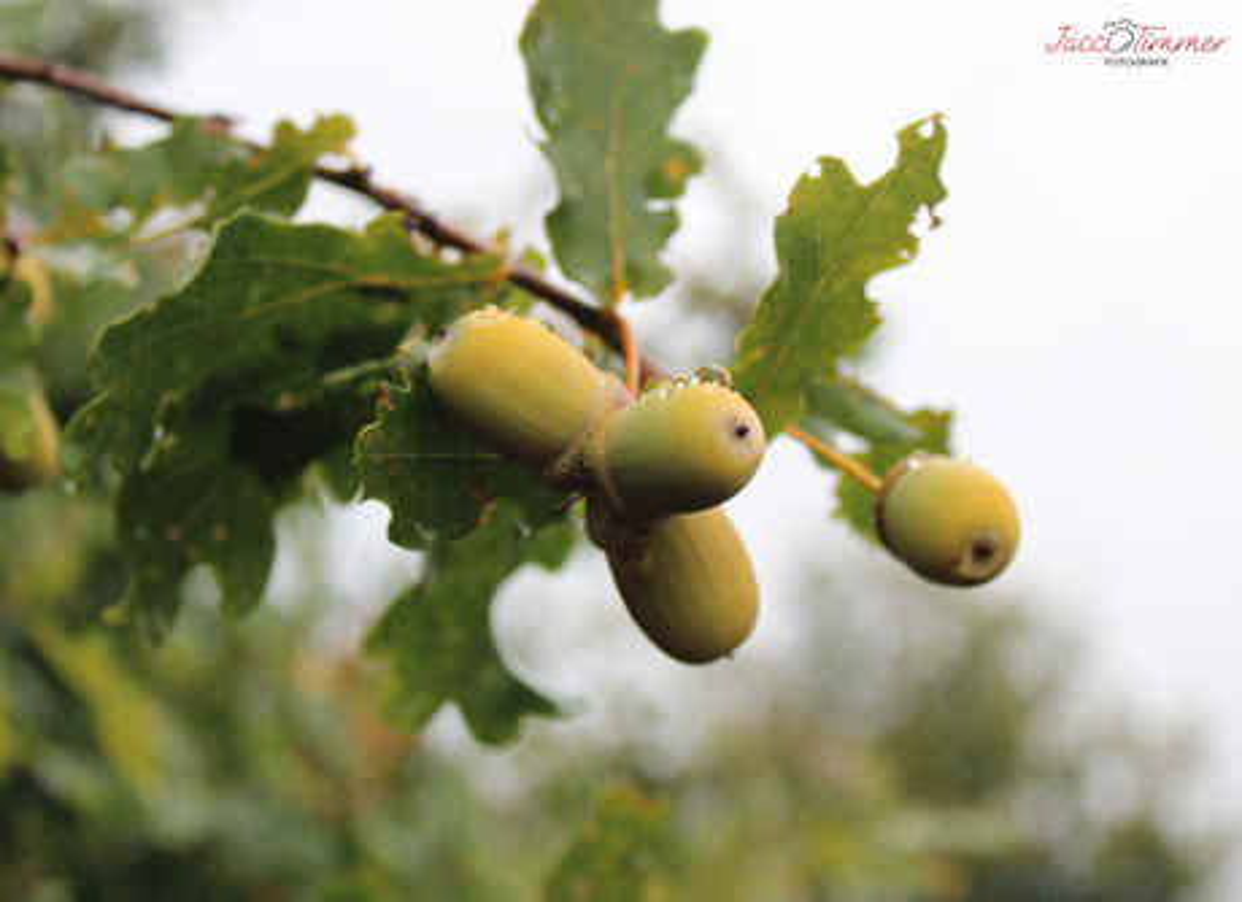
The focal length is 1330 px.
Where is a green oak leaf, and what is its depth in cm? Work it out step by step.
Pixel: (260, 330)
Edges: (66, 433), (492, 260)
Span in the image = √((492 − 66)² + (433 − 260)²) = 460 px
Real span ≈ 6.6 cm
Depth = focal length × real span / span in the image = 1330 × 6.6 / 460 = 19.1 cm
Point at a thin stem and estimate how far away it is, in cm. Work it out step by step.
Pixel: (838, 460)
Edges: (787, 428), (881, 487)
Span in the image = √((881 − 787)² + (487 − 428)²) = 111 px
Real span ≈ 1.6 cm
Depth = focal length × real span / span in the image = 1330 × 1.6 / 111 = 19.2 cm
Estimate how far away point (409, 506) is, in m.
0.157
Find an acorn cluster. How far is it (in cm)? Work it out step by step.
Pixel: (622, 468)
Edges: (468, 314), (757, 603)
Span in the image = √((757 − 468)² + (603 − 314)²) = 409 px
Real span ≈ 4.6 cm
Depth = focal length × real span / span in the image = 1330 × 4.6 / 409 = 15.0 cm
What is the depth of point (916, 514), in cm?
16.4
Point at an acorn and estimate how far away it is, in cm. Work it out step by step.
Pixel: (514, 384)
Edges: (433, 341), (587, 425)
Span in the image = √((587 − 433)² + (425 − 341)²) = 175 px
Real span ≈ 2.0 cm
Depth = focal length × real span / span in the image = 1330 × 2.0 / 175 = 15.2 cm
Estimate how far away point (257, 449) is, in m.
0.207
